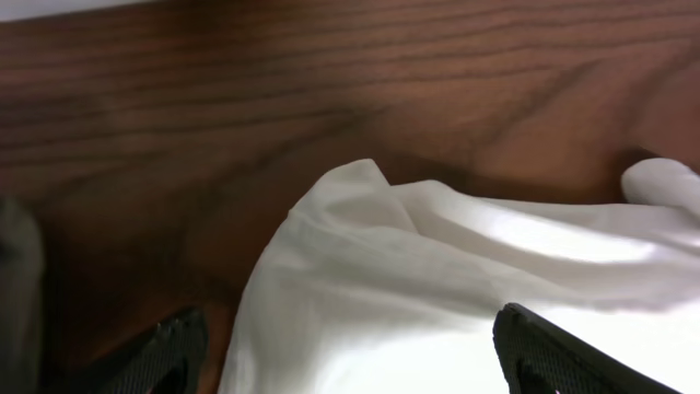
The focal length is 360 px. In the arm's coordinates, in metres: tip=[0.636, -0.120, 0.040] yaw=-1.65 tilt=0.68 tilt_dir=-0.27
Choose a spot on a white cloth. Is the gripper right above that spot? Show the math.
White cloth: pixel (395, 264)
Where the gripper would land: (338, 312)
Gap right in the picture ≈ 0.020 m
Gap up in the picture ≈ 0.016 m
Picture right, in the arm's axes = (cos(yaw), sin(yaw)) = (cos(-1.65), sin(-1.65)) = (-0.079, -0.997)
Picture up, in the arm's axes = (-sin(yaw), cos(yaw)) = (0.997, -0.079)
Move = gap right · picture right + gap up · picture up = 0.020 · (-0.079, -0.997) + 0.016 · (0.997, -0.079) = (0.014, -0.021) m
Target = tip + move = (0.636, -0.120) + (0.014, -0.021) = (0.650, -0.141) m
Distance to move = √(0.014² + (-0.021)²) = 0.025 m
Lined up (within 0.02 m)? 0.025 ≥ 0.02, so no
